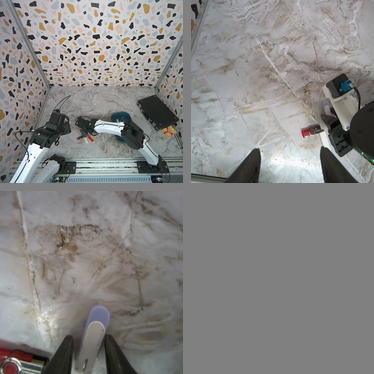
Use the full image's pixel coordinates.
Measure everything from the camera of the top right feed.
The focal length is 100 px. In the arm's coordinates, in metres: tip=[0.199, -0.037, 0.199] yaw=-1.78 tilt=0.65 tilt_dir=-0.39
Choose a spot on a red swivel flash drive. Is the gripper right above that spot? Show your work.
Red swivel flash drive: at (311, 131)
Where the gripper would land: (281, 126)
Offset right in the picture ≈ 0.080 m
Offset up in the picture ≈ -0.012 m
Picture right, in the arm's axes = (cos(yaw), sin(yaw)) = (cos(-1.78), sin(-1.78)) = (-0.208, -0.978)
Picture up, in the arm's axes = (-sin(yaw), cos(yaw)) = (0.978, -0.208)
Move = offset right * picture right + offset up * picture up = 0.080 * (-0.208, -0.978) + (-0.012) * (0.978, -0.208) = (-0.028, -0.076) m
New position = tip + move = (0.199, -0.037) + (-0.028, -0.076) = (0.171, -0.113) m
Length of the move = sqrt((-0.028)^2 + (-0.076)^2) = 0.081 m
Lined up (within 0.02 m)? 0.081 >= 0.02, so no
